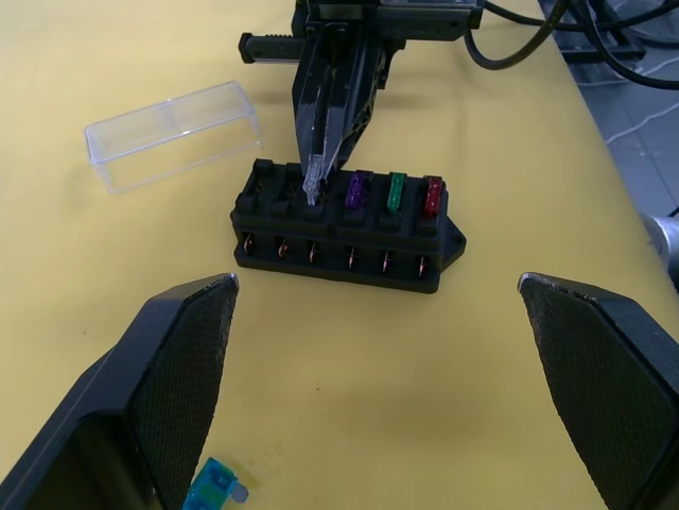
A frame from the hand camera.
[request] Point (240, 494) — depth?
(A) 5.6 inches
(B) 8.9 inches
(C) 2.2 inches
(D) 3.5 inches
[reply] A
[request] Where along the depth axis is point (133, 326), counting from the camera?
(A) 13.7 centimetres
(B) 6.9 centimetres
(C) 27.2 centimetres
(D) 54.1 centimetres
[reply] B
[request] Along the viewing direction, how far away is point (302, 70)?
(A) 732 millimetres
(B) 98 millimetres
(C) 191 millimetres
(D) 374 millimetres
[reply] C
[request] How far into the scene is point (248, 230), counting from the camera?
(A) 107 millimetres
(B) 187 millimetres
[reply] B
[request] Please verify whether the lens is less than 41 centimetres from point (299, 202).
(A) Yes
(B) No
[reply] A
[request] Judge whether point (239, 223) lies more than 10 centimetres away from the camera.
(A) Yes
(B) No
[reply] A
